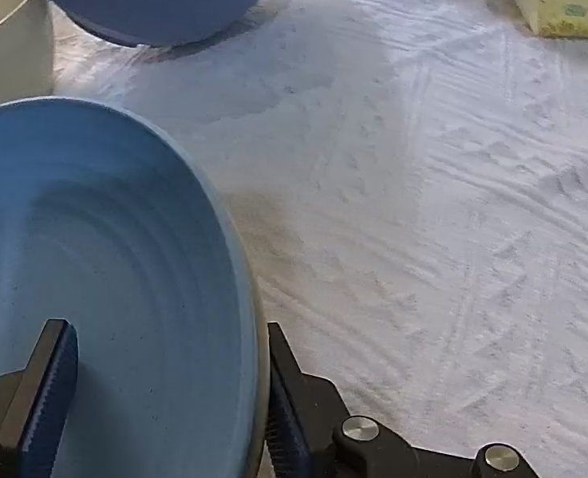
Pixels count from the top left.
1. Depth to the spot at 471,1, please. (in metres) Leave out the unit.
0.247
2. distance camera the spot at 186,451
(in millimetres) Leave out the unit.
101
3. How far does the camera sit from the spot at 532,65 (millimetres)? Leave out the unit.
208
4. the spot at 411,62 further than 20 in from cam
no
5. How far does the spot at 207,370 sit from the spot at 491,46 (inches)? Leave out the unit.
8.2
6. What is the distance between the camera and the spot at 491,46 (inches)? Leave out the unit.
8.7
